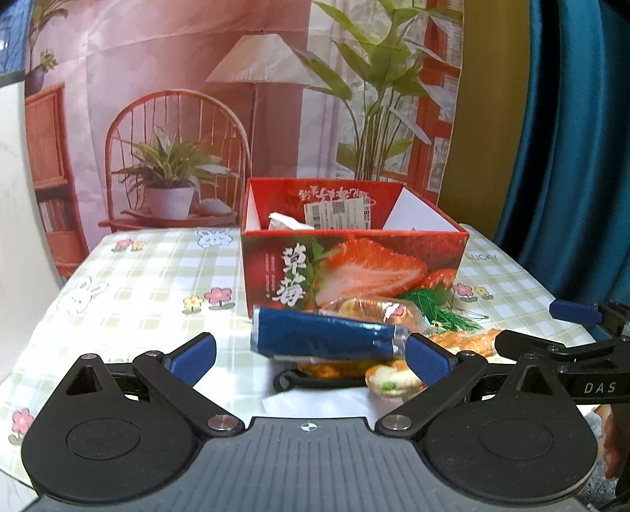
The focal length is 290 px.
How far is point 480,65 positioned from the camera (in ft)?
1.848

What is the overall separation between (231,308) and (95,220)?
0.657m

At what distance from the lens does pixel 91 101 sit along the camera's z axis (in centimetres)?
53.7

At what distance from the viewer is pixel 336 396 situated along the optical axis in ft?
0.760

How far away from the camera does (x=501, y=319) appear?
1.364 feet

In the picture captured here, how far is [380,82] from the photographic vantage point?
0.593m

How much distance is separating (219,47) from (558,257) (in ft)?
3.050

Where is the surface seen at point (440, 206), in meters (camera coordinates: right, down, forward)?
(0.384, -0.170, 0.784)

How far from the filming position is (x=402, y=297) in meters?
0.399

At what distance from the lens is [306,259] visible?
0.357 metres

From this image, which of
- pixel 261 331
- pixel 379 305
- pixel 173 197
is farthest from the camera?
pixel 173 197

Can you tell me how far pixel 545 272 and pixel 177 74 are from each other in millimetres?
1008

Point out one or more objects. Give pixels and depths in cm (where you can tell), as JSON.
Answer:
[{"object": "clear-wrapped bun", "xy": [374, 311]}, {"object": "blue packet", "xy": [323, 335], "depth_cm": 24.2}, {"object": "printed room backdrop", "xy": [197, 118], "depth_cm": 61.4}, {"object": "checked tablecloth", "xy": [138, 284], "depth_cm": 43.6}, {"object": "black strap", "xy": [299, 380], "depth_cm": 25.1}, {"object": "orange-and-white wrapped stick", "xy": [465, 341]}]

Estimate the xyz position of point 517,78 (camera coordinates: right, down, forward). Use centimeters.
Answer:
(63.1, -56.1, 58.1)

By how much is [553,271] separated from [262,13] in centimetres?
90.5

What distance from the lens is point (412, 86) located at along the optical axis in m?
0.596

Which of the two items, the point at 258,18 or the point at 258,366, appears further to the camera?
the point at 258,18

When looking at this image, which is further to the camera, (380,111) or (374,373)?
(380,111)
